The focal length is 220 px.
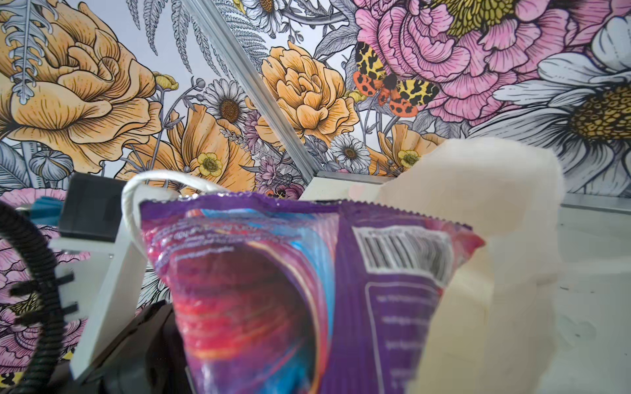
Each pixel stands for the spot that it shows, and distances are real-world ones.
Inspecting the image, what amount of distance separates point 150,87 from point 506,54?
0.613m

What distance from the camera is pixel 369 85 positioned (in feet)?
1.373

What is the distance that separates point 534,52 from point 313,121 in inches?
16.82

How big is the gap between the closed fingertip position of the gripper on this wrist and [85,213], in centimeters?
11.7

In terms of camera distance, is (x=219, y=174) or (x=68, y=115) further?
(x=219, y=174)

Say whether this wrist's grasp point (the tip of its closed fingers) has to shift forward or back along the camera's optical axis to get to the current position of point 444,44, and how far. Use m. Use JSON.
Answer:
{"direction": "forward", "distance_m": 0.212}

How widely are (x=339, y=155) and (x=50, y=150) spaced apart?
1.990ft

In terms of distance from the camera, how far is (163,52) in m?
0.468

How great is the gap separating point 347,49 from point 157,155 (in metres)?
0.444

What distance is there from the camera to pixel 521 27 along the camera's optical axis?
25.3 cm

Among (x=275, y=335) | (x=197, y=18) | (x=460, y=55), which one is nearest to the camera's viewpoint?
(x=275, y=335)

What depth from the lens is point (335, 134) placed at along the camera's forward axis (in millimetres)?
586

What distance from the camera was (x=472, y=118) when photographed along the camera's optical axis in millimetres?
356

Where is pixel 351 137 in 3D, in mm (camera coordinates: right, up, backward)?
(106, 170, -562)

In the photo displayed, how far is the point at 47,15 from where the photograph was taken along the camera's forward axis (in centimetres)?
36.3

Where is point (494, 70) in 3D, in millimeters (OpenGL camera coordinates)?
(248, 174, -295)

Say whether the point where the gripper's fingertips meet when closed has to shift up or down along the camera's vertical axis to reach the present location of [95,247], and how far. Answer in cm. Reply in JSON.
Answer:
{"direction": "up", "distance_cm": 3.3}

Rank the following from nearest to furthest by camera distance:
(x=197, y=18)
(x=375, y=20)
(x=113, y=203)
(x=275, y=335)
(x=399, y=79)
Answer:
(x=275, y=335) < (x=113, y=203) < (x=375, y=20) < (x=399, y=79) < (x=197, y=18)

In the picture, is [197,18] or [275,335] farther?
[197,18]

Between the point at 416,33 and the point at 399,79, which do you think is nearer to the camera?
the point at 416,33

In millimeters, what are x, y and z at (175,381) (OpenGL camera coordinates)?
(-67, -80, -109)

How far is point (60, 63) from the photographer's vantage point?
14.93 inches

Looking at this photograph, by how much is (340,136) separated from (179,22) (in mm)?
429

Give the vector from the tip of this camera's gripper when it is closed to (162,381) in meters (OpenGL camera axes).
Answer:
(-0.066, -0.023, -0.005)

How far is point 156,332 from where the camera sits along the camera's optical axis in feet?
0.369

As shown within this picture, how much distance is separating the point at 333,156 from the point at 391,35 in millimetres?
356

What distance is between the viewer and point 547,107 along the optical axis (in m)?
0.292
